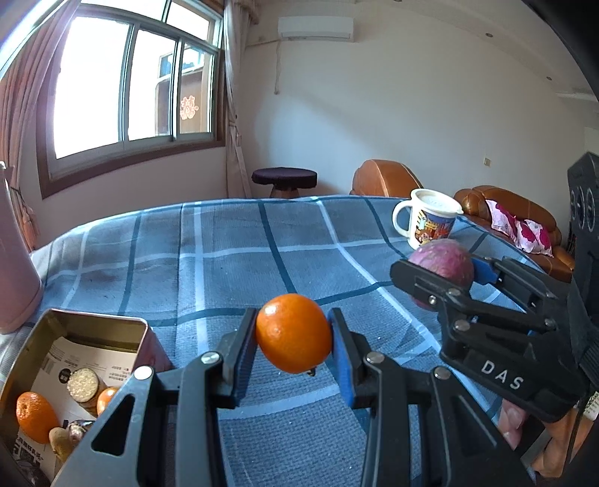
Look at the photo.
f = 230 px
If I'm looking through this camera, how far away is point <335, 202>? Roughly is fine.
Point <335, 202> sits about 397 mm away.
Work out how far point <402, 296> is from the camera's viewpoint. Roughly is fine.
It's roughly 250 mm from the lens.
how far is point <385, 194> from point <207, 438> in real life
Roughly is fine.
About 1300 mm.
